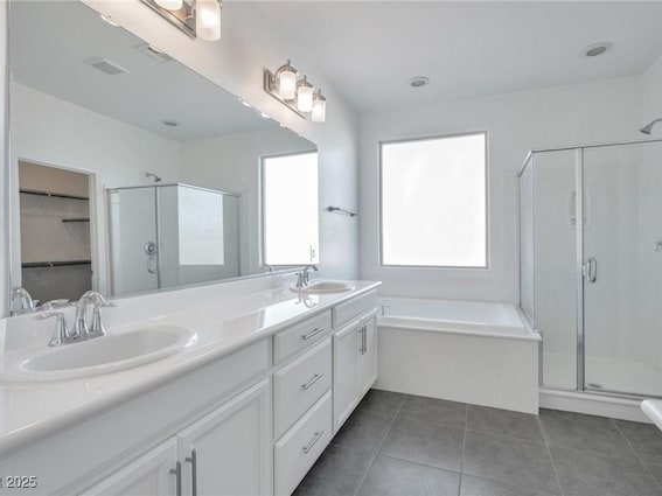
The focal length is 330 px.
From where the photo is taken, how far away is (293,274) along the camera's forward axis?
2416 mm

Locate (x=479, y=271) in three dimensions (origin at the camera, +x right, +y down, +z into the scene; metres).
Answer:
(1.49, 0.23, 3.30)

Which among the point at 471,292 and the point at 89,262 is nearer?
the point at 89,262

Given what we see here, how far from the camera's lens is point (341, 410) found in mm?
1868

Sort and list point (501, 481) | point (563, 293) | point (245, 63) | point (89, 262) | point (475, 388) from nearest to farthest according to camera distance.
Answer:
point (89, 262)
point (501, 481)
point (245, 63)
point (475, 388)
point (563, 293)

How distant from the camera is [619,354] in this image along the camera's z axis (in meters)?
2.71

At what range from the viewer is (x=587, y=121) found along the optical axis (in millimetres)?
2915

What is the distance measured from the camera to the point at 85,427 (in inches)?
26.0

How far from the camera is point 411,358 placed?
253 centimetres

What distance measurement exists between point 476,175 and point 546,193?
68cm

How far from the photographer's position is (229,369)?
3.37 ft

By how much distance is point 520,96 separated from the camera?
3118 millimetres

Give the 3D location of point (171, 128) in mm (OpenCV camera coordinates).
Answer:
(-714, -535, 1533)

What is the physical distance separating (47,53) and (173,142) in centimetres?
50

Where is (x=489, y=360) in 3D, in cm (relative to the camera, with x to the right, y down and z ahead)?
(112, 79, 231)

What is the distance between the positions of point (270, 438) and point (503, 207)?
2.96m

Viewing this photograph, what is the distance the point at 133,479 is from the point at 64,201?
34.3 inches

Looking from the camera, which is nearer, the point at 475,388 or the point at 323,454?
the point at 323,454

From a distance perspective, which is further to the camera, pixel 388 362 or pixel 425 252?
pixel 425 252

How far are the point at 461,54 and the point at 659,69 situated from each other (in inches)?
61.4

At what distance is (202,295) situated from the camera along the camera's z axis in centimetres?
164

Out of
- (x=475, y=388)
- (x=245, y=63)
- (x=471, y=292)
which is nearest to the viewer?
(x=245, y=63)

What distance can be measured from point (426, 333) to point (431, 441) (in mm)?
761
